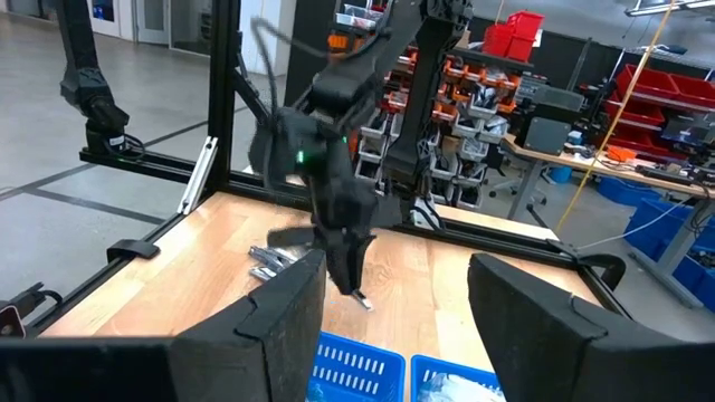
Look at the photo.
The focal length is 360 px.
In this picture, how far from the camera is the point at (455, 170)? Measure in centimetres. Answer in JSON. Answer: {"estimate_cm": 222.6}
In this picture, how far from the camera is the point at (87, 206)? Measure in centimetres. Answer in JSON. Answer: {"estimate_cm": 203.4}
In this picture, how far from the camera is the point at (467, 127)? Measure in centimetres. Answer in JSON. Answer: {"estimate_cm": 208.4}
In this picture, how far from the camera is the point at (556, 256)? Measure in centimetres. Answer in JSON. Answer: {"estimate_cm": 69.2}
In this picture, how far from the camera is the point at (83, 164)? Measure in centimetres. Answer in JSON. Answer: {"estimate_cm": 244.1}
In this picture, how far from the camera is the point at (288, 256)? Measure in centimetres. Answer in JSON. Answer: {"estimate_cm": 53.3}
